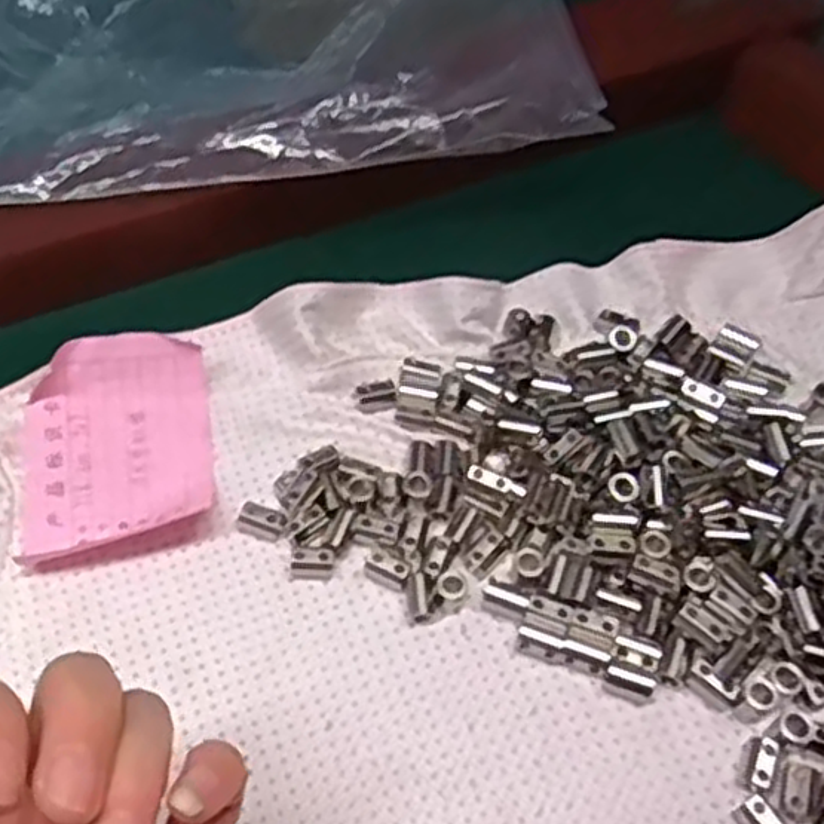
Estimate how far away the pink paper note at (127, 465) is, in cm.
34.5
